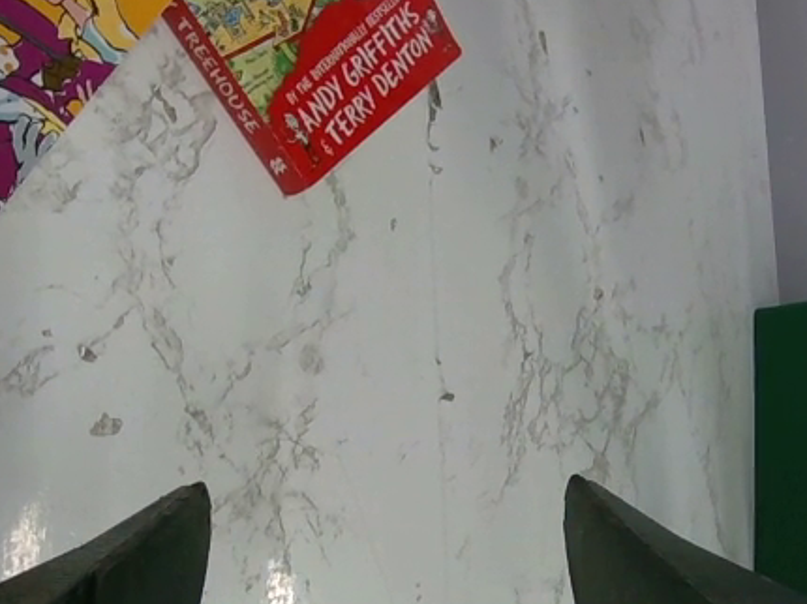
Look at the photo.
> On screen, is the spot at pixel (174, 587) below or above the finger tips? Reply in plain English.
The spot at pixel (174, 587) appears below the finger tips in the camera image.
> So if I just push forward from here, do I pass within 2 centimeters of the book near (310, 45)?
no
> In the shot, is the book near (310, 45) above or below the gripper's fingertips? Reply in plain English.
In the shot, the book near (310, 45) is above the gripper's fingertips.
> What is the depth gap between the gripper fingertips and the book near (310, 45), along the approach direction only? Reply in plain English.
The gripper's remaining advance to be level with the book near (310, 45) is 23 centimeters.
